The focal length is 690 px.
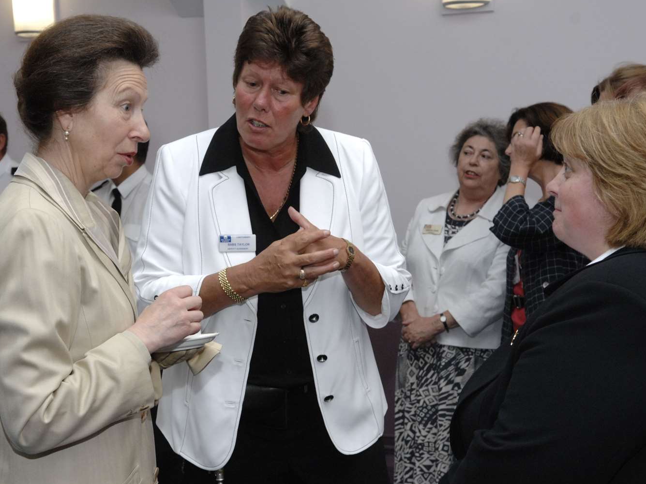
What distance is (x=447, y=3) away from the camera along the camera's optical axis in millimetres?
4532

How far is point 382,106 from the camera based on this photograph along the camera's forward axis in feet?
15.9

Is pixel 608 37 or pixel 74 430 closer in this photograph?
pixel 74 430

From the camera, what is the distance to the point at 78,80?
1.35 meters

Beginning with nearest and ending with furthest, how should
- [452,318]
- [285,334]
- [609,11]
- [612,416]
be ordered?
[612,416] → [285,334] → [452,318] → [609,11]

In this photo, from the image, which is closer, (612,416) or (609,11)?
(612,416)

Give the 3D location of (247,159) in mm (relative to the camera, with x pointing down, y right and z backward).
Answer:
(-231, -209, -1941)

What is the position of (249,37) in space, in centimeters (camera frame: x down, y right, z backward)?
(-54, -19, -182)

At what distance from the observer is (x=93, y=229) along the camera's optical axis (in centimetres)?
134

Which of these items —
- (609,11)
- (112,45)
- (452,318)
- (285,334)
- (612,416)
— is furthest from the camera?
(609,11)

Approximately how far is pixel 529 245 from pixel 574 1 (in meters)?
2.70

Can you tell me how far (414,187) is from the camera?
4.84 metres

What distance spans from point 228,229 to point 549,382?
957 mm

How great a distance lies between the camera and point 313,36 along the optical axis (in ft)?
5.99

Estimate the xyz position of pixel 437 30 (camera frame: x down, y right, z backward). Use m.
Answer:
(-1.44, 0.78, -4.71)

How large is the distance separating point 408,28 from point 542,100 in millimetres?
1028

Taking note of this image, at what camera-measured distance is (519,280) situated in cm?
282

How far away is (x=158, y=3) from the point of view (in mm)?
5129

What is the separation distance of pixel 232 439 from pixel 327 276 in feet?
1.59

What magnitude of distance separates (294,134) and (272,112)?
145mm

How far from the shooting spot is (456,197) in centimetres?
341

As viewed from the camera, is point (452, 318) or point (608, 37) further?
point (608, 37)

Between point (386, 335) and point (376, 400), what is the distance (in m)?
2.51
